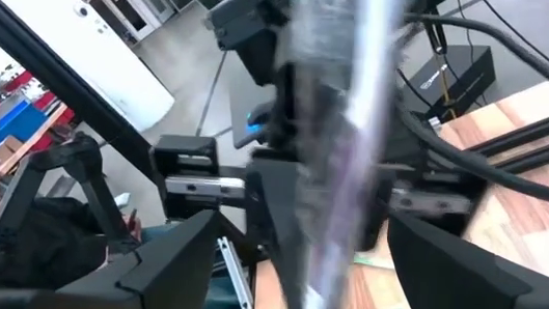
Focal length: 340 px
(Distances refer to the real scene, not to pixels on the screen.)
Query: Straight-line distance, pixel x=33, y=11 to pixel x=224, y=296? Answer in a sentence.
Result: In the real scene, pixel x=33, y=11 and pixel x=224, y=296 are separated by 3.783 m, point to point.
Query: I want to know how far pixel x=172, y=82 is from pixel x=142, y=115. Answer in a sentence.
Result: The distance of pixel x=172, y=82 from pixel x=142, y=115 is about 1.102 m.
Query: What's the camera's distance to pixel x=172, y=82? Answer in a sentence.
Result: Pixel x=172, y=82 is at a depth of 5.131 m.
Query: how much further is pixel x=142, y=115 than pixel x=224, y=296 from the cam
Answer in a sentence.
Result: The extra depth of pixel x=142, y=115 over pixel x=224, y=296 is 3.023 m.
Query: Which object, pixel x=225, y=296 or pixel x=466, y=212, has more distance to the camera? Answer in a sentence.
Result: Comparing pixel x=225, y=296 with pixel x=466, y=212, the object at greater depth is pixel x=225, y=296.
